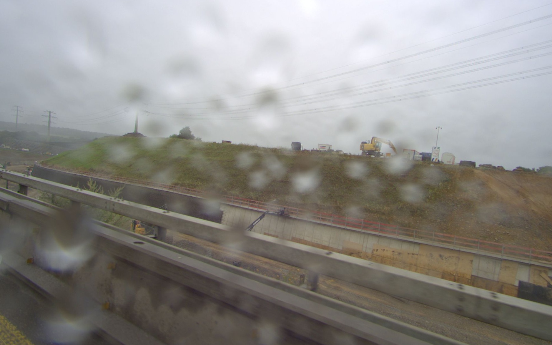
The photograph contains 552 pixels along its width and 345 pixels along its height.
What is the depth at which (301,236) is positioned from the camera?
40.6 m

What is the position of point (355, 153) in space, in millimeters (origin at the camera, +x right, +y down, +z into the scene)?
(15858, -3700, 58362)

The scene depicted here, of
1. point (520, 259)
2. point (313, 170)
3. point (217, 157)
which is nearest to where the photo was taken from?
point (520, 259)

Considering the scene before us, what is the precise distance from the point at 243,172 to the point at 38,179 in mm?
55507

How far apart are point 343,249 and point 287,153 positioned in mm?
33487

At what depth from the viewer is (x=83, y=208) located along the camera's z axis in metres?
4.57

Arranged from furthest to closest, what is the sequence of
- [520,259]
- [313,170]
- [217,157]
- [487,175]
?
[217,157] > [313,170] > [487,175] > [520,259]

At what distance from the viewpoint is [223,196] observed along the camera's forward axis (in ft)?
176

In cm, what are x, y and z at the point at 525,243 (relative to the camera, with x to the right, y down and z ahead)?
(2606, 718, 3028)

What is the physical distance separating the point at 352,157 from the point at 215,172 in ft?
96.6

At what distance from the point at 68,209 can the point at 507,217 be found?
42.5 meters

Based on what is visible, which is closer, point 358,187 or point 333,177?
point 358,187

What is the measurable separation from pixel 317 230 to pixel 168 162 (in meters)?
53.6

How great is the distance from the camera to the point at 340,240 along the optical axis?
3750cm

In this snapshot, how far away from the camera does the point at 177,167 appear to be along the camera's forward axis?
73.3 m

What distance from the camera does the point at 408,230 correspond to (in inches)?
1409

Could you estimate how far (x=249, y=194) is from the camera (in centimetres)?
5199

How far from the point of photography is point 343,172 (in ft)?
166

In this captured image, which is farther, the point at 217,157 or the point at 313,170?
the point at 217,157

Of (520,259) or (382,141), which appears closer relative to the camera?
(520,259)

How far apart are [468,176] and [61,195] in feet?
160

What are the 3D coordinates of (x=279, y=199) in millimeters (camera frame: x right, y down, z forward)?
(539, 4389, 48351)

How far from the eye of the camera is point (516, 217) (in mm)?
33836
